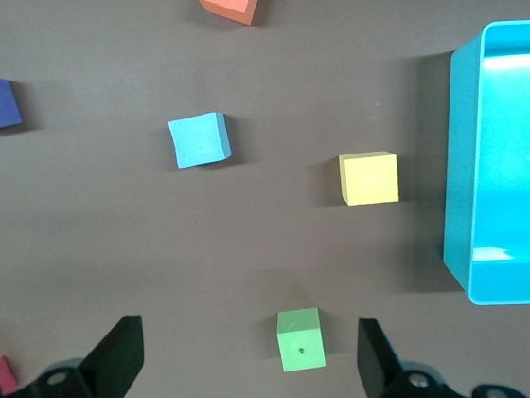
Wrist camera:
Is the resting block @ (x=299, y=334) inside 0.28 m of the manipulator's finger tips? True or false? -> False
